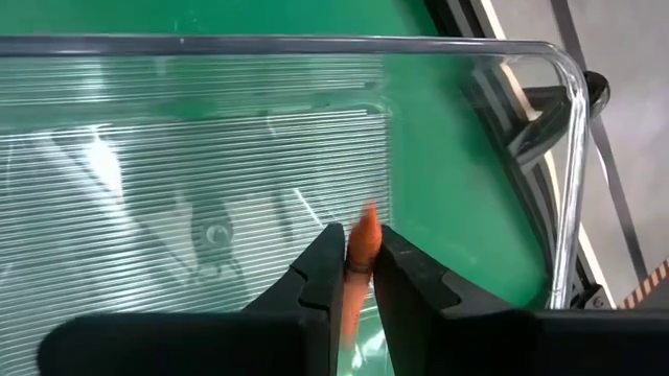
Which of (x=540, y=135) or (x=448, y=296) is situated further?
(x=540, y=135)

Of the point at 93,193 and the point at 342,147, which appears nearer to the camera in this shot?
the point at 93,193

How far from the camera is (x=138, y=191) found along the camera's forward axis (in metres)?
0.164

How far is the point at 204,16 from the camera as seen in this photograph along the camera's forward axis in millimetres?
160

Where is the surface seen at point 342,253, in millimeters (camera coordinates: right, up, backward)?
(3, -17, -85)

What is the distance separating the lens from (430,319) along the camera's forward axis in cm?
6.4

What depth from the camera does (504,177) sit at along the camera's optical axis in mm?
236

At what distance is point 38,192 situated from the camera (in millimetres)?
150

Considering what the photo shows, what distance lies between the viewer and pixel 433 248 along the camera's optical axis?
230 millimetres

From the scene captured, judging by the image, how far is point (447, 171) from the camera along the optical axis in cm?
22.1

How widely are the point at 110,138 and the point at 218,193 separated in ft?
0.180

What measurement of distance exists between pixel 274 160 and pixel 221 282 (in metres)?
0.073

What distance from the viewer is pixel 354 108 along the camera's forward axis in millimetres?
192

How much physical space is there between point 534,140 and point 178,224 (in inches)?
8.47

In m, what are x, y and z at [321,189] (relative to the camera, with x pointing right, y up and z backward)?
(-0.006, -0.003, -0.193)

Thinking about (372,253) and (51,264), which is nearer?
(372,253)

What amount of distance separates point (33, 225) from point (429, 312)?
17.6cm

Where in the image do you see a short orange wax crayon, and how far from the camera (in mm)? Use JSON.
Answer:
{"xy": [360, 251], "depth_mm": 93}
